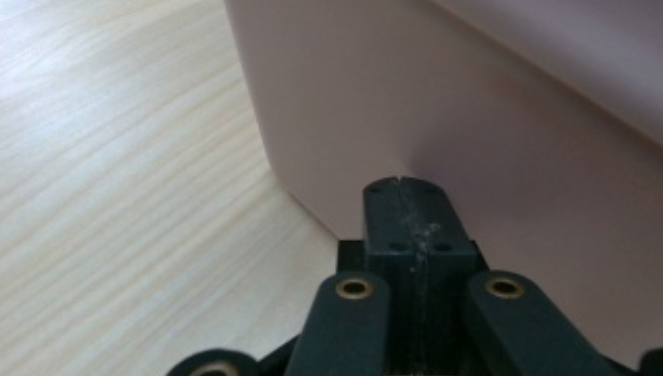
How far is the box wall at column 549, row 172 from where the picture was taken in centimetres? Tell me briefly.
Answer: 7.3 centimetres.
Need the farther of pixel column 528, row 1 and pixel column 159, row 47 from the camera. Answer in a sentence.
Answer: Pixel column 159, row 47 is the more distant one.
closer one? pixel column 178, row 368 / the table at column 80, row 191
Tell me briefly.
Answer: Looks like pixel column 178, row 368.
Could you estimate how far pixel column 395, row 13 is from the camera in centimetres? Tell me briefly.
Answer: Maybe 7.6 centimetres.
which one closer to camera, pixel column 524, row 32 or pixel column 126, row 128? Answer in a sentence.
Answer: Pixel column 524, row 32 is closest.
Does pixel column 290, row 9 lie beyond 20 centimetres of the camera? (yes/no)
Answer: No.
